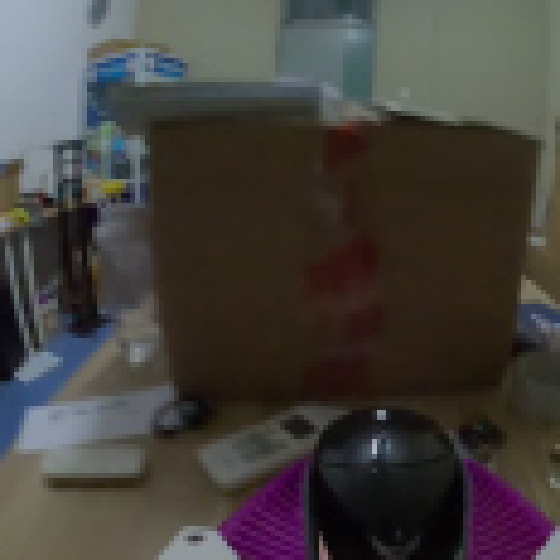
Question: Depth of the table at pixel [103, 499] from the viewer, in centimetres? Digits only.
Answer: 33.7

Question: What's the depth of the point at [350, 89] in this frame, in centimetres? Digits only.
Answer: 350.0

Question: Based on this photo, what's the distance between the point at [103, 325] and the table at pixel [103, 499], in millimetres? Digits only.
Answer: 2355

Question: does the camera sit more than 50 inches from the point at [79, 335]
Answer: Yes.

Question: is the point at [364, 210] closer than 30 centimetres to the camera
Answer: No.

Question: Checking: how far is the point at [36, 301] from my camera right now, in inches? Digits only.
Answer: 87.1

